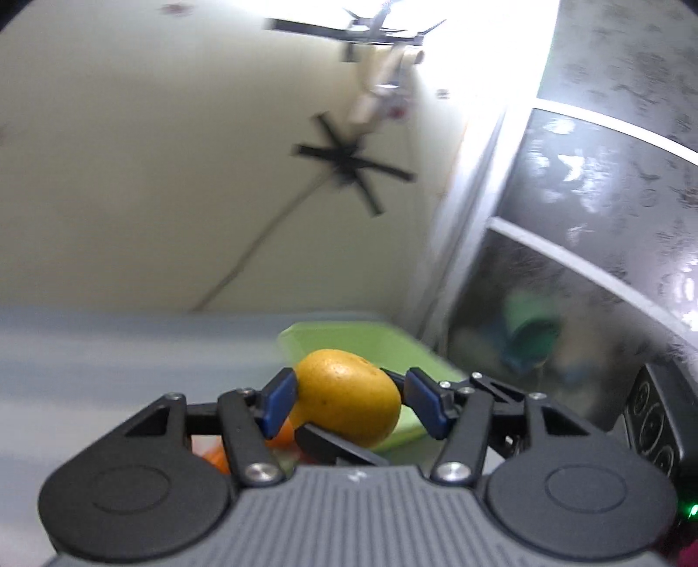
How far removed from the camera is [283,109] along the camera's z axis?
347mm

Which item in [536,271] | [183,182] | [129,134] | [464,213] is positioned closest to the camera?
[129,134]

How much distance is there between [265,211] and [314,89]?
177 mm

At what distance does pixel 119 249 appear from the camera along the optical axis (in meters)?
0.303

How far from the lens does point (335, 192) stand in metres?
0.456

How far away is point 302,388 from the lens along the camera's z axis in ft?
0.432

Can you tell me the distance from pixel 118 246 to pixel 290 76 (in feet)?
0.956

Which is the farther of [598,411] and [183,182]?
[598,411]

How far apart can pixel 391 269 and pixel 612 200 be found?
1.416 ft

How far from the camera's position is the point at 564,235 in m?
0.468

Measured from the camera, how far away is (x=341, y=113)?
394 millimetres

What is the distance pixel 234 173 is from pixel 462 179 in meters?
0.419

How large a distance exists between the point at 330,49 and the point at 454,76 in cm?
26.3

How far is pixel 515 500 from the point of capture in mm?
46

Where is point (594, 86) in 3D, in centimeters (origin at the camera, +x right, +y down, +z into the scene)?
(44.6, -39.5, 38.0)

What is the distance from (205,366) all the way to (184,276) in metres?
0.124

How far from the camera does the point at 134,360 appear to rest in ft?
0.947

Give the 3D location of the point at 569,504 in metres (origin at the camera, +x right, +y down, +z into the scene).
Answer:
(0.040, 0.039, 0.041)

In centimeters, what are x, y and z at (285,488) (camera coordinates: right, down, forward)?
(-1.4, 3.7, 5.4)

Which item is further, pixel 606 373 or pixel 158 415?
pixel 606 373

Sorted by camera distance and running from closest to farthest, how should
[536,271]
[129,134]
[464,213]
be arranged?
[129,134] → [536,271] → [464,213]

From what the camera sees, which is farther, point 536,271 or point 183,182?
point 536,271

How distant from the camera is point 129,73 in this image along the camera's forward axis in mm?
215
